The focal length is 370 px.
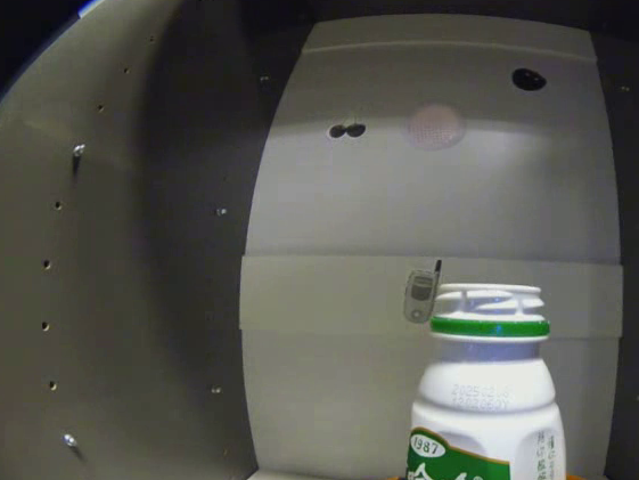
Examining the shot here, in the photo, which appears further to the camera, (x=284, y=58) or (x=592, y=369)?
(x=284, y=58)

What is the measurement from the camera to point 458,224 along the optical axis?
0.971ft

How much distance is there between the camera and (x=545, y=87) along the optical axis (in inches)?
12.22

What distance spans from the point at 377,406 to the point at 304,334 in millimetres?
95

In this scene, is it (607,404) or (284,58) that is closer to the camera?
(607,404)

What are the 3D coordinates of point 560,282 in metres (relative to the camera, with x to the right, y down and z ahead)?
(0.200, 0.036, 0.254)

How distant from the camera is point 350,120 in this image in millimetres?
358

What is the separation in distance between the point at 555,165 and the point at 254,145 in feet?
0.963

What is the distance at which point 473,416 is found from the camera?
0.262 ft

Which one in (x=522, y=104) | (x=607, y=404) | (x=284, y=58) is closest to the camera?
(x=607, y=404)

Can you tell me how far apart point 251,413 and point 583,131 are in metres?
0.461

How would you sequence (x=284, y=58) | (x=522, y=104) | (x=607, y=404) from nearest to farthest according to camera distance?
(x=607, y=404) < (x=522, y=104) < (x=284, y=58)

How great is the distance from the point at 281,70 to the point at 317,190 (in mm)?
185

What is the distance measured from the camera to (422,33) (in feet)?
1.228

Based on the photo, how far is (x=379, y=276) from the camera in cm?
30.4

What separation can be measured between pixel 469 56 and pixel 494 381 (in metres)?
0.402

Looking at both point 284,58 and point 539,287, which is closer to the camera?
point 539,287

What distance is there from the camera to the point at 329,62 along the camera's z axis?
39.5cm

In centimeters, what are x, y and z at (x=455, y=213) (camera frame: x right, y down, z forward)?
(11.5, -2.8, 29.9)

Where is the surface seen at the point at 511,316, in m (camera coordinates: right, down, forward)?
(0.053, 0.024, 0.088)

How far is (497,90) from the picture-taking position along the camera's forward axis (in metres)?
0.324

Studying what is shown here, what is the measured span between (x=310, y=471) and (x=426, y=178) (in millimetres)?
334

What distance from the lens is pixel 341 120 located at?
361mm
